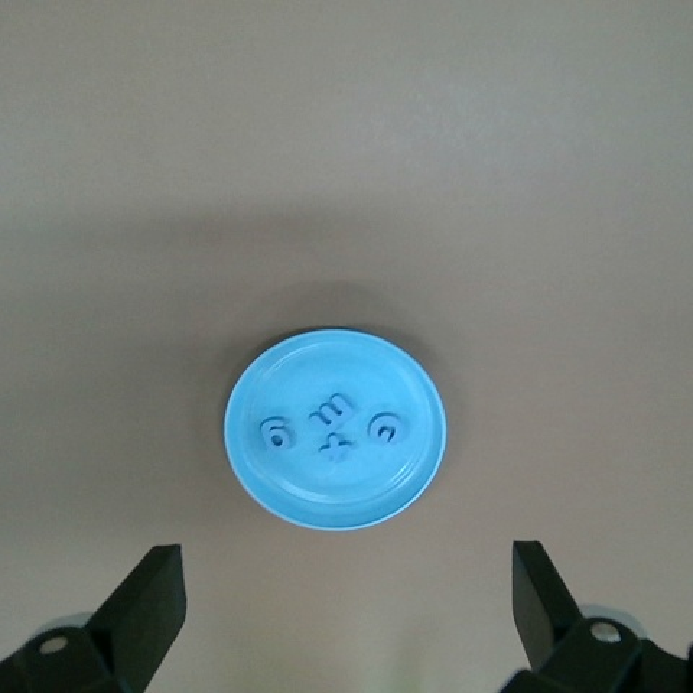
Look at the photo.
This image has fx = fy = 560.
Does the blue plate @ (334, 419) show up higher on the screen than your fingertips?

yes

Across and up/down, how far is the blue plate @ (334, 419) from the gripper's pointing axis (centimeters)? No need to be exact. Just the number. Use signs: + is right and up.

(-3, -4)

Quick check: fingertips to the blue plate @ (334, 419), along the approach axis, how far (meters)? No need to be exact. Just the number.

0.34

